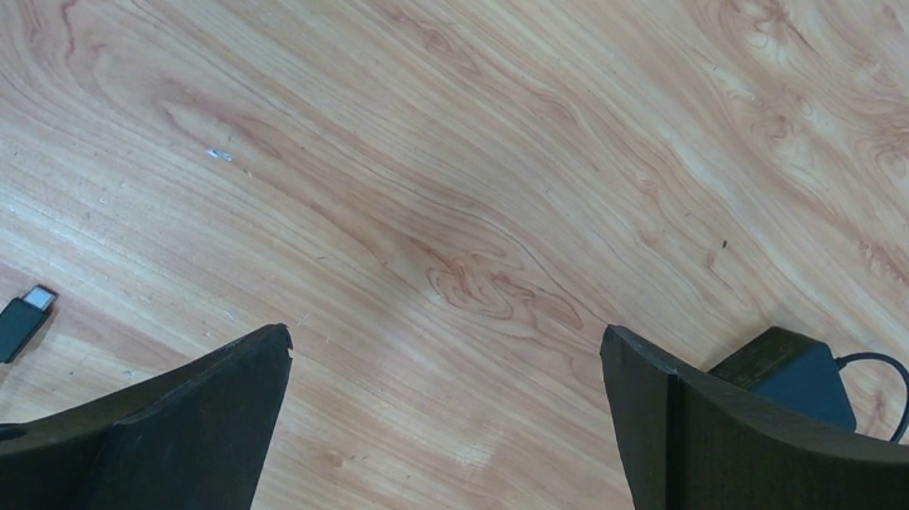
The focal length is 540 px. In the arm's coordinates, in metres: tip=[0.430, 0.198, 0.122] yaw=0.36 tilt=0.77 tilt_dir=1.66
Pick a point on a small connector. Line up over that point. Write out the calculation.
Small connector: pixel (9, 333)
Where the gripper would land: (397, 283)
Gap right in the image ≈ -0.147 m
Gap up in the image ≈ -0.013 m
Image right, in the arm's axes = (cos(yaw), sin(yaw)) = (cos(0.36), sin(0.36)) = (0.936, 0.352)
Image up, in the arm's axes = (-sin(yaw), cos(yaw)) = (-0.352, 0.936)
Move = gap right × image right + gap up × image up = -0.147 × (0.936, 0.352) + (-0.013) × (-0.352, 0.936) = (-0.133, -0.064) m
New position = tip + move = (0.430, 0.198) + (-0.133, -0.064) = (0.297, 0.134) m
Length of the move = √((-0.133)² + (-0.064)²) = 0.148 m
Already lined up (within 0.02 m)? 0.148 ≥ 0.02, so no
